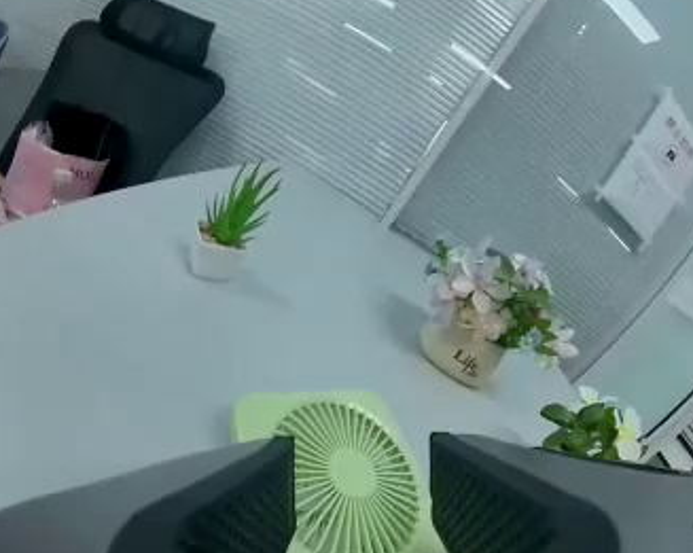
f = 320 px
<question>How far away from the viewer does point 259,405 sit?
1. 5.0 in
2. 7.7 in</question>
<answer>2.</answer>
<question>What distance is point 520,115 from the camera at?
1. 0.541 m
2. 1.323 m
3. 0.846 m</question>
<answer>3.</answer>
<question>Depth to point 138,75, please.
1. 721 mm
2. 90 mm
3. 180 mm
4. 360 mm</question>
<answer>1.</answer>
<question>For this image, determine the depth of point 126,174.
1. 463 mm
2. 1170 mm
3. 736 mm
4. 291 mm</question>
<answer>3.</answer>
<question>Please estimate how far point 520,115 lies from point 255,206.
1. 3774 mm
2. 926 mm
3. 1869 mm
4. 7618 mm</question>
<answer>2.</answer>
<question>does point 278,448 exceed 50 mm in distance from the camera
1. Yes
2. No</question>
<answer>1.</answer>
